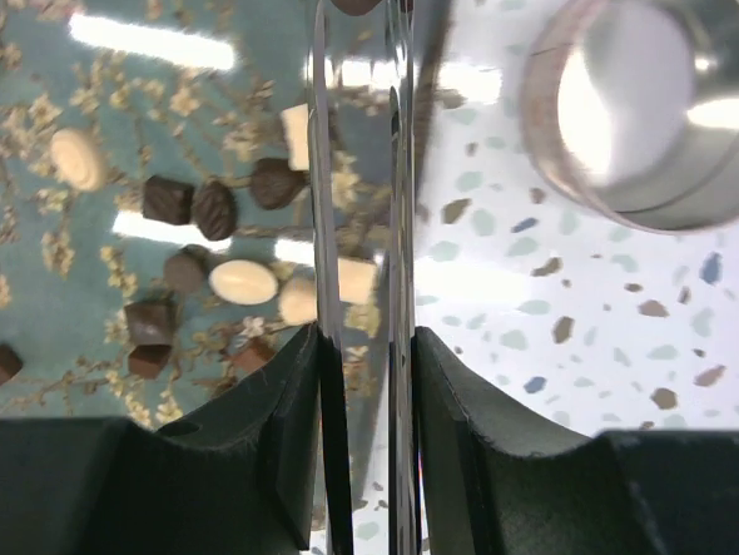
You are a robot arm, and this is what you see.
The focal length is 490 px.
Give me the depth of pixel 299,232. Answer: around 309 mm
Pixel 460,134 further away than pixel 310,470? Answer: yes
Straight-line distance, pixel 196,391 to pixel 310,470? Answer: around 268 mm
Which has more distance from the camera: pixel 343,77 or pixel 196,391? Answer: pixel 196,391
